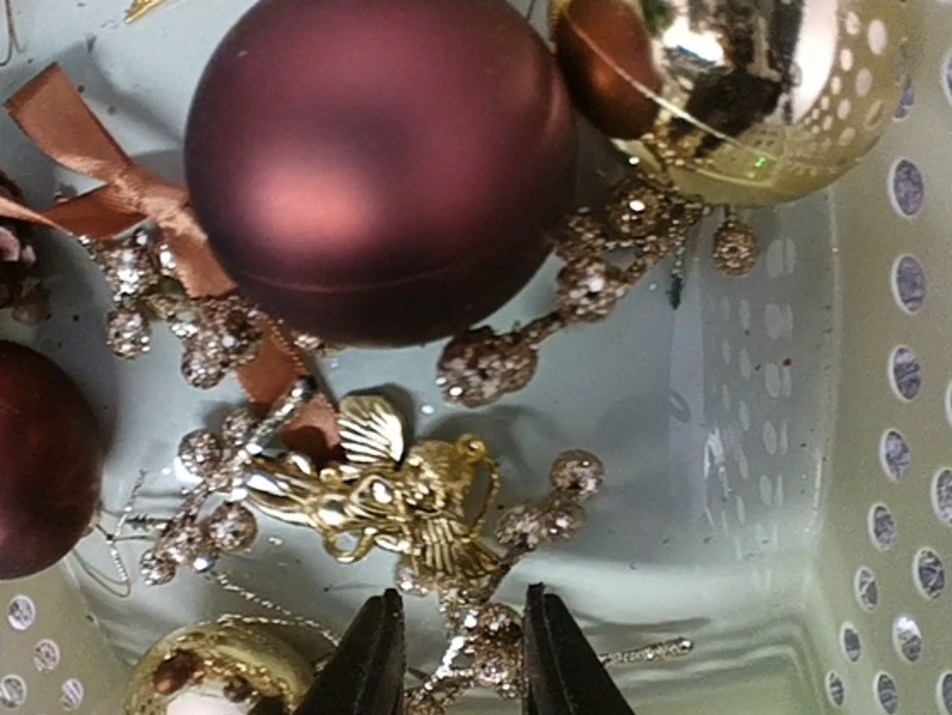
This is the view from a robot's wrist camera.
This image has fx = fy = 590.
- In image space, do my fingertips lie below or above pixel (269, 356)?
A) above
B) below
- B)
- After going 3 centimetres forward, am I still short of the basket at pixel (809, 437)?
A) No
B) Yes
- A)
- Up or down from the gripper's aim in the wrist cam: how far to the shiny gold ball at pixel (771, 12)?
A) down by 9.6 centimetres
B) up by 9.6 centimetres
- B)
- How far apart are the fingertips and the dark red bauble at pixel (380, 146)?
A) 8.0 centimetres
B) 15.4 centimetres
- A)
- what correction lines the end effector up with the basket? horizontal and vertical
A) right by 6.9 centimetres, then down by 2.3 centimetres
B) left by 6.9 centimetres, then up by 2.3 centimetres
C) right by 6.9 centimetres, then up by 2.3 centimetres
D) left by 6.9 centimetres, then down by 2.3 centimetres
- C)
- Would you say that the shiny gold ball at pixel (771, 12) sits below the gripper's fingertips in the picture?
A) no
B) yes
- A)
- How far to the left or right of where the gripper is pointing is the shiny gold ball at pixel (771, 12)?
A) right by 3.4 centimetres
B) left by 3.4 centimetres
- A)
